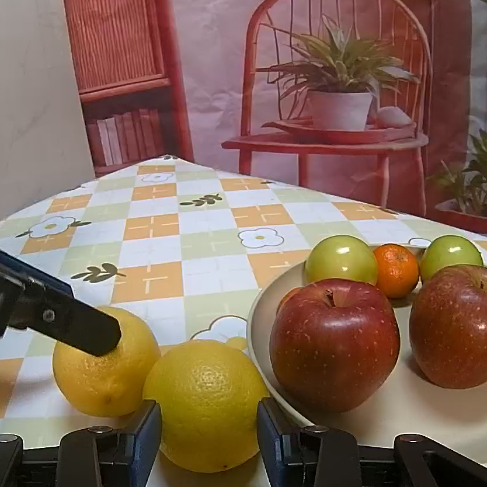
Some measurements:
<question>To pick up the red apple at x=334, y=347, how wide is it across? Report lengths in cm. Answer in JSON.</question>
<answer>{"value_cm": 6}</answer>
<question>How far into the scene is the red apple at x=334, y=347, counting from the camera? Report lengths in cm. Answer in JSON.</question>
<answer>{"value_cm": 17}</answer>
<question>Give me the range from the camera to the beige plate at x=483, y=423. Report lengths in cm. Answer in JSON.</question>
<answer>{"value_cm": 19}</answer>
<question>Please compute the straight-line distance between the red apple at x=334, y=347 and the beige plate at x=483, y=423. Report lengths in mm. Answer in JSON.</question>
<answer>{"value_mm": 99}</answer>
